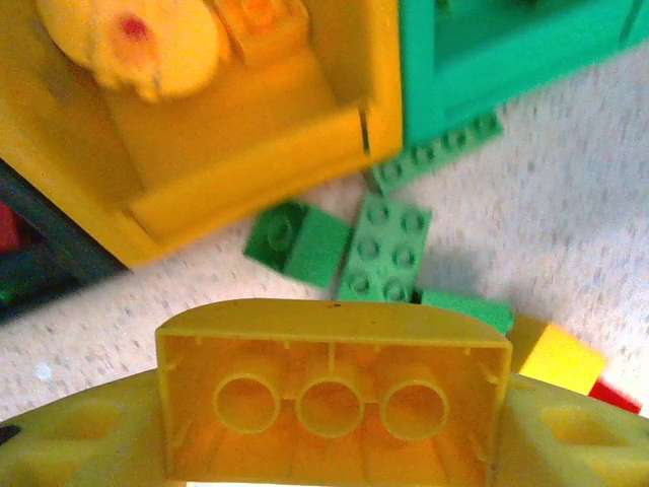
Prompt: Checking: how far is the yellow brick at (330, 374) from my camera right now?
Response: approximately 7 centimetres

Prompt: Identify whichever of the spot at (227, 122) and the spot at (454, 71) lies farther from the camera.
Response: the spot at (227, 122)

Prompt: Tell me: the spot at (451, 335) or the spot at (583, 127), which is nearer the camera?
Response: the spot at (451, 335)

